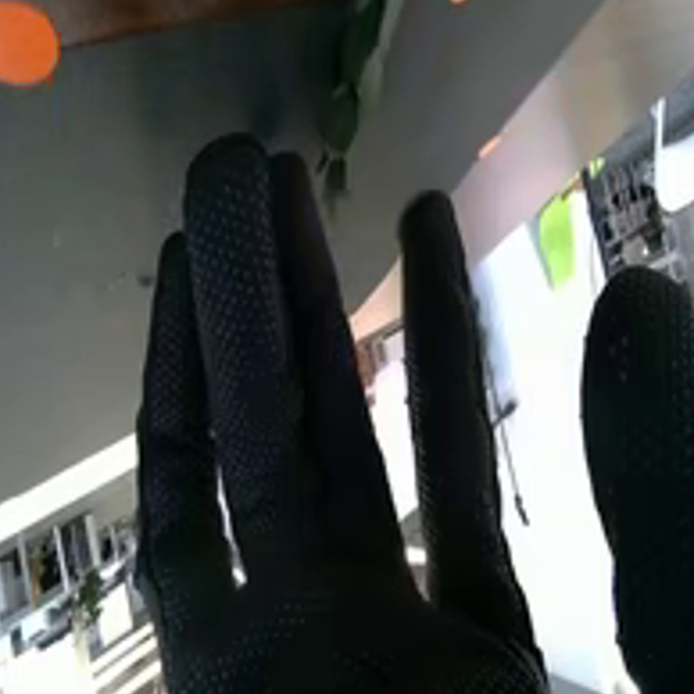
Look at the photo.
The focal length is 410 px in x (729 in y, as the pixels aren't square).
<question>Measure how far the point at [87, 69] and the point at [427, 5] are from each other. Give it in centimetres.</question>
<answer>8.5 centimeters</answer>
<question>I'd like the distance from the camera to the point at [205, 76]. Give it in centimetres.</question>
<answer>9.6 centimeters</answer>
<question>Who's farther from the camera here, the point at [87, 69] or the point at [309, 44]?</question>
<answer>The point at [309, 44]</answer>
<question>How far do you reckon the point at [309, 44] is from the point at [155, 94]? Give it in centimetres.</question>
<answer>3.8 centimeters</answer>
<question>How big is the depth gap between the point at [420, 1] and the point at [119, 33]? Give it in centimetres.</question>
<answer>3.3 centimeters</answer>
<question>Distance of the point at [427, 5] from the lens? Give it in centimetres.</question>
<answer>11.4 centimeters</answer>
